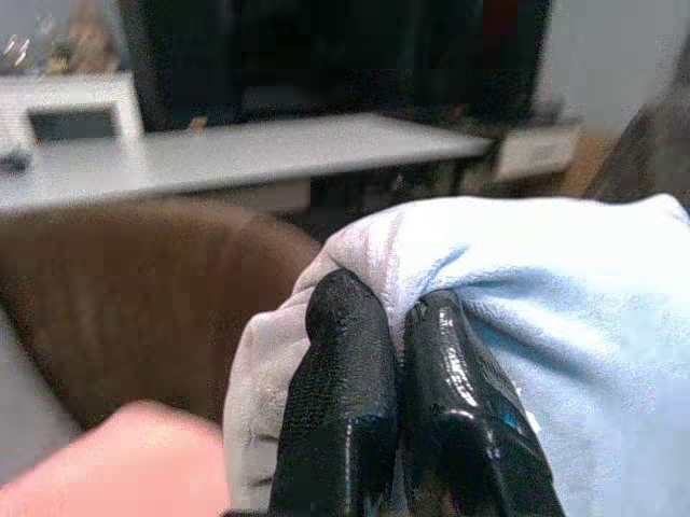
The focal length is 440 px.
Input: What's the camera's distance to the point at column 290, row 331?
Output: 11.6 centimeters
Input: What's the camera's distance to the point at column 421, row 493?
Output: 6.5 centimeters
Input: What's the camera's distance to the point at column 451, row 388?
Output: 6.3 centimeters
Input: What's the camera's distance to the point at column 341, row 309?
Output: 7.7 centimeters
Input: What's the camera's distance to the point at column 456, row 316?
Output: 7.8 centimeters
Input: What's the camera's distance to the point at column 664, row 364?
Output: 10.3 centimeters
